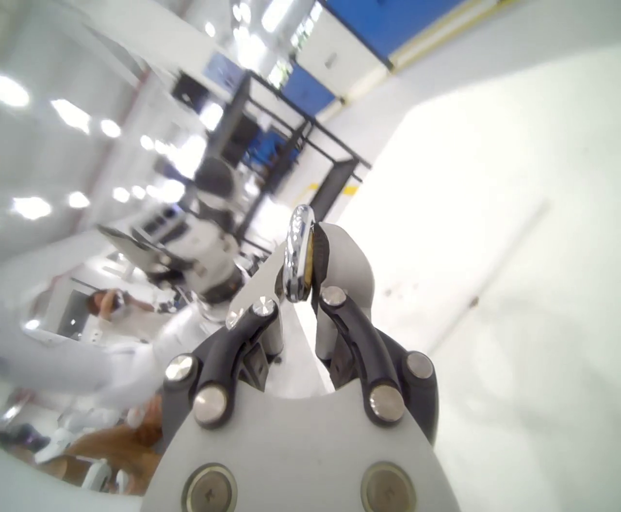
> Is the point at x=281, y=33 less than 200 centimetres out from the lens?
no
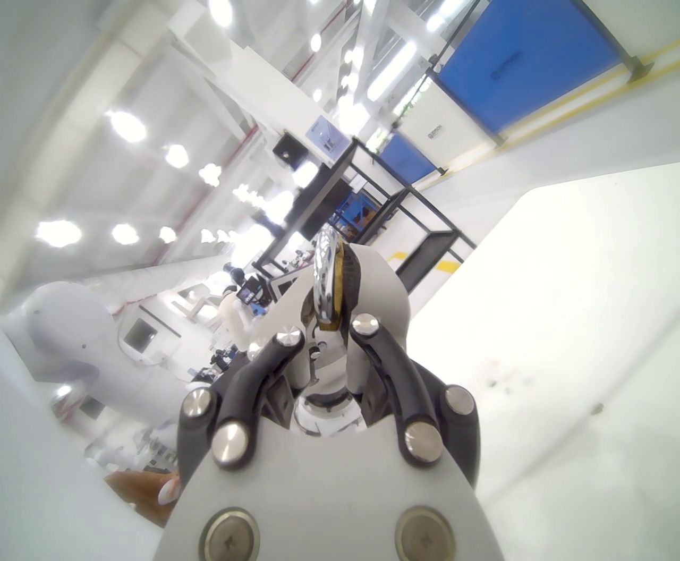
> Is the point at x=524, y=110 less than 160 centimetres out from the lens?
no
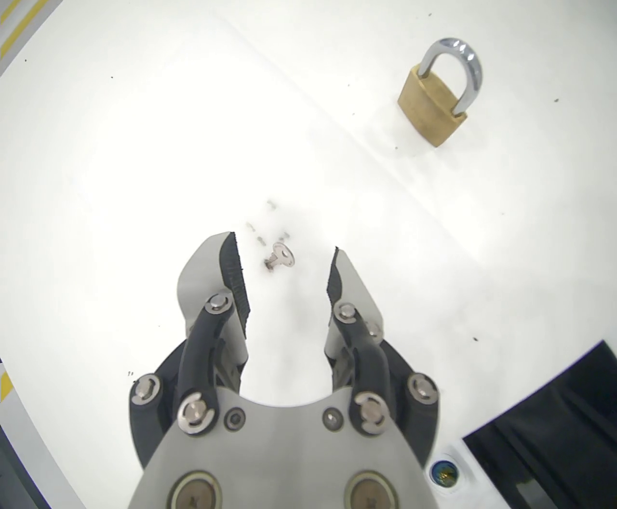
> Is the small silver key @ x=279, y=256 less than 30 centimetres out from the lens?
yes
